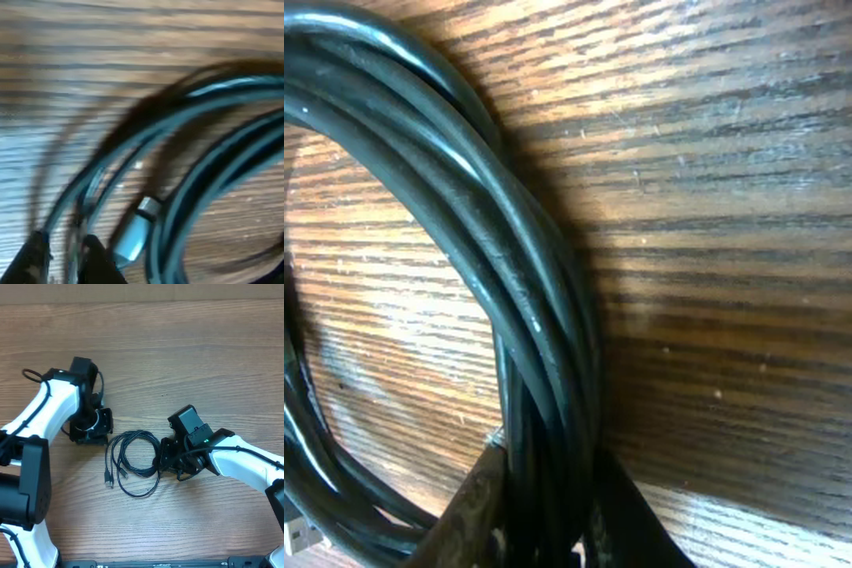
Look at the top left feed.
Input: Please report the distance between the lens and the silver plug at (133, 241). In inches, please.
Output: Depth: 5.8 in.
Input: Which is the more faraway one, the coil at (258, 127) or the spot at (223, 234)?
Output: I'd go with the spot at (223, 234).
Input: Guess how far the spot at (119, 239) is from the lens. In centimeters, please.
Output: Roughly 14.8 cm from the viewpoint.
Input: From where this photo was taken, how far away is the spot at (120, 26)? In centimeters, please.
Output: Depth: 9.6 cm.
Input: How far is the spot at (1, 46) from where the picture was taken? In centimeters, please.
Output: 8.7 cm or so.
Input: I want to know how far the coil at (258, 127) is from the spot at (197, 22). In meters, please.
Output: Looks like 0.044 m.
